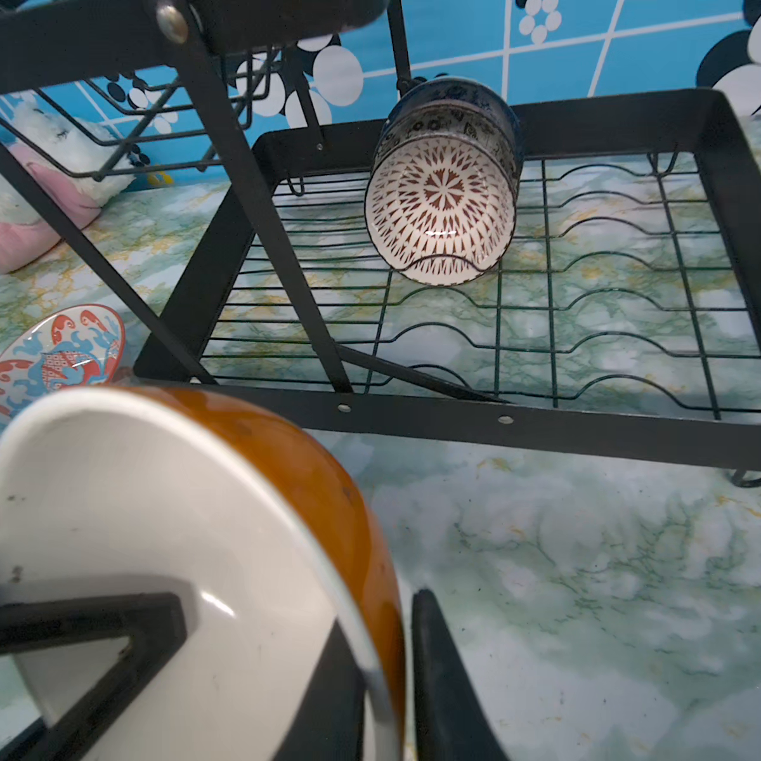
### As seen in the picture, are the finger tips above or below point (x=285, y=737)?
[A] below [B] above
B

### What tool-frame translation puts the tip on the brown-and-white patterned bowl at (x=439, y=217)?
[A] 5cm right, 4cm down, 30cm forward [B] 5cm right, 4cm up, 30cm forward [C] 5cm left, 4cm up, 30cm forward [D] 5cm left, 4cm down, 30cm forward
B

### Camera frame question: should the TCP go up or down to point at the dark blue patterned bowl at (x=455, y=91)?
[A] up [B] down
A

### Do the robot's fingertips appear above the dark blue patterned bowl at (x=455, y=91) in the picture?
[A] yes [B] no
B

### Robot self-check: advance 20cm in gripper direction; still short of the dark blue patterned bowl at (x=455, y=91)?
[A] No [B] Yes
B

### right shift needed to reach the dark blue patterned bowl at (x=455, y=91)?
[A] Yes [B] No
A

